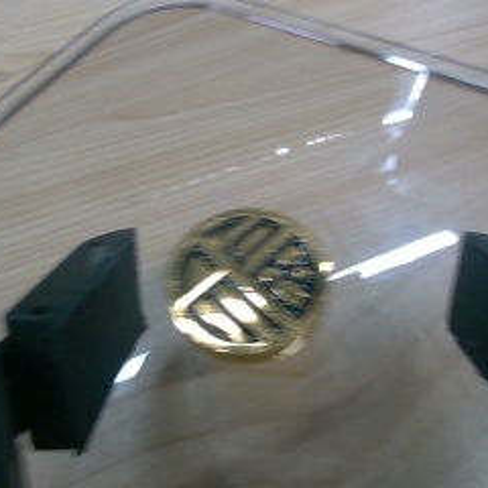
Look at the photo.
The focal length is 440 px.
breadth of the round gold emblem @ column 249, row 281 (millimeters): 31
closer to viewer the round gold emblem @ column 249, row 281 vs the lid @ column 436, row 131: round gold emblem
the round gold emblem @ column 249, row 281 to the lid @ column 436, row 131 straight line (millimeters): 102
